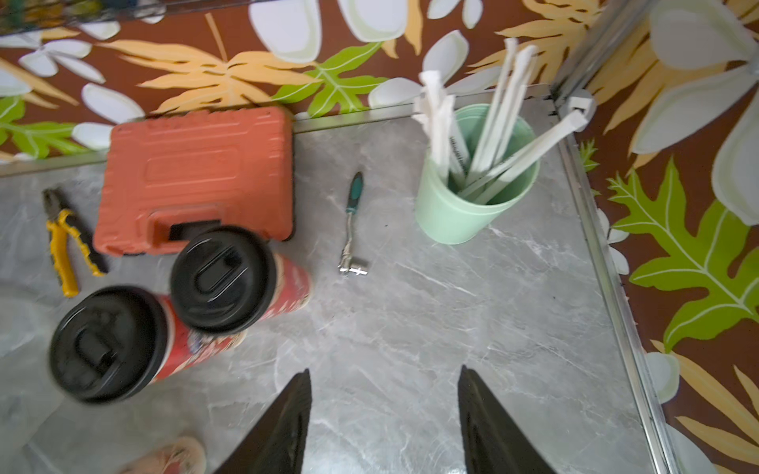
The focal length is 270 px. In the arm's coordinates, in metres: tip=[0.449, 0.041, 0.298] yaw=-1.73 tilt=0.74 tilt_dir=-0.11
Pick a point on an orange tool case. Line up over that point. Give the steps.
Orange tool case: at (201, 168)
Going straight down, the gripper lands at: (387, 336)
Offset right in the image ≈ -0.264 m
Offset up in the image ≈ 0.209 m
Image right, in the arm's axes = (cos(yaw), sin(yaw)) = (cos(-1.73), sin(-1.73)) = (-0.159, -0.987)
Image up, in the arm's axes = (-sin(yaw), cos(yaw)) = (0.987, -0.159)
Move = offset right · image right + offset up · image up = -0.264 · (-0.159, -0.987) + 0.209 · (0.987, -0.159) = (0.248, 0.227) m
New position = tip + move = (0.449, 0.041) + (0.248, 0.227) = (0.697, 0.268) m
Length of the move = √(0.248² + 0.227²) = 0.336 m
Lined up to begin with (within 0.02 m)? 0.336 ≥ 0.02, so no
